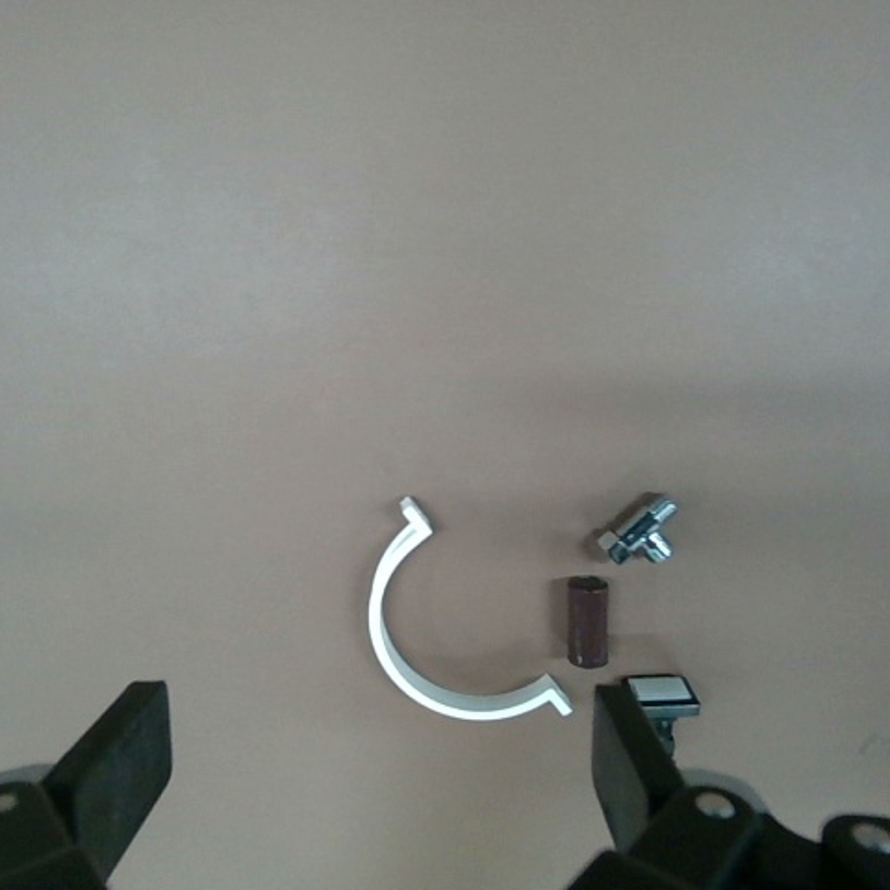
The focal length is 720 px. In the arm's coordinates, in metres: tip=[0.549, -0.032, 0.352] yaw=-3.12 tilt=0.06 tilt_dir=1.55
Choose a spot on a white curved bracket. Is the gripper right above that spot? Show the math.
White curved bracket: at (451, 703)
Spot straight below the gripper: (413, 468)
Gap right in the image: about 0.024 m
Gap up in the image: about -0.177 m
Image right, in the arm's axes = (cos(yaw), sin(yaw)) = (cos(-3.12), sin(-3.12)) = (-1.000, -0.022)
Image up, in the arm's axes = (-sin(yaw), cos(yaw)) = (0.022, -1.000)
Move = gap right * image right + gap up * image up = 0.024 * (-1.000, -0.022) + (-0.177) * (0.022, -1.000) = (-0.028, 0.176) m
New position = tip + move = (0.549, -0.032) + (-0.028, 0.176) = (0.521, 0.144) m
Distance to move = sqrt((-0.028)^2 + 0.176^2) = 0.178 m
Lined up (within 0.02 m)? 0.178 >= 0.02, so no
